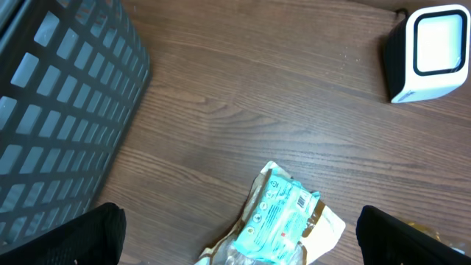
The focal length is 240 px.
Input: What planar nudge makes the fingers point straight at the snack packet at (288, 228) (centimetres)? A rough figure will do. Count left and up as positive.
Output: (-7, -19)
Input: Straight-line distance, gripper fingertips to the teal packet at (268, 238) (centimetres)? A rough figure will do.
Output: 26
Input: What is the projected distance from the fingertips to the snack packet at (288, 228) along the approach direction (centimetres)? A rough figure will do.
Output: 17
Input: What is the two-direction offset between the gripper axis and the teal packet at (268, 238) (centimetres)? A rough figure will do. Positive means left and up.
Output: (-5, -20)
